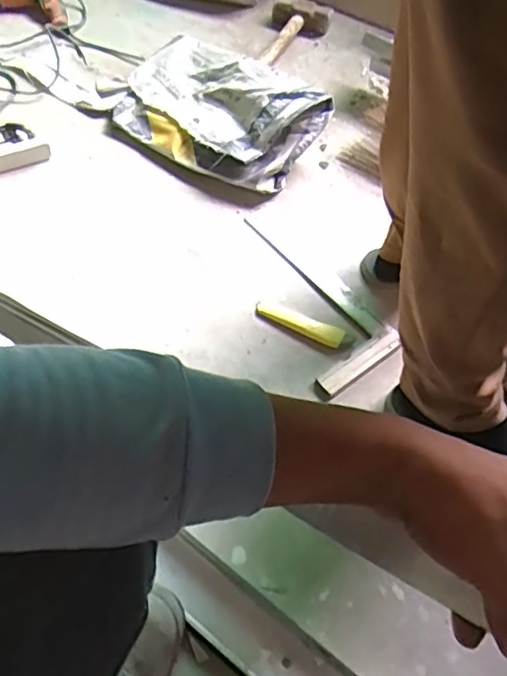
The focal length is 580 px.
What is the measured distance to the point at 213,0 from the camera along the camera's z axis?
1.367m

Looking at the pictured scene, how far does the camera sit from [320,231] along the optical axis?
1.055m

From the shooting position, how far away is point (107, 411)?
0.253 metres

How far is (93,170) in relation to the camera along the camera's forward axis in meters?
1.087

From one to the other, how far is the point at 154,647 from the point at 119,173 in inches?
31.39

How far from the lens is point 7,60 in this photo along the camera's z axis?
1272 mm

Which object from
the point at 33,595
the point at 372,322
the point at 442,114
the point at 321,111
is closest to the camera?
the point at 33,595

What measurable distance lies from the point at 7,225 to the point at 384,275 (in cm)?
70.0

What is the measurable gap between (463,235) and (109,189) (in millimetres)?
716

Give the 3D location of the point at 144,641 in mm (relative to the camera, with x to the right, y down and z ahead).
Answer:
(-115, 313, 627)

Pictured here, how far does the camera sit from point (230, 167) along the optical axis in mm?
1065

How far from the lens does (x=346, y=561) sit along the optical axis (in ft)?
2.458

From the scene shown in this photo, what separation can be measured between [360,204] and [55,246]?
0.577 meters

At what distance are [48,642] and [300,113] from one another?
0.954m

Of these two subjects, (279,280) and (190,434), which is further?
(279,280)

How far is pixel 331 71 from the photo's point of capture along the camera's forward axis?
1.298 m

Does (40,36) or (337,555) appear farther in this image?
(40,36)

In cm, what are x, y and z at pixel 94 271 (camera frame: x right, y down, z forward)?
(-29.8, -12.5, 106.3)

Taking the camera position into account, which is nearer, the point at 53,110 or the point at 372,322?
the point at 372,322

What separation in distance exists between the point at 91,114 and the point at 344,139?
0.531 m

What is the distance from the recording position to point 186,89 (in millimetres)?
1162

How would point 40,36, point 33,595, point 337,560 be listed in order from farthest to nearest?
point 40,36, point 337,560, point 33,595

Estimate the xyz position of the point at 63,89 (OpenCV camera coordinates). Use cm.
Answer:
(-40.6, -53.1, 117.3)
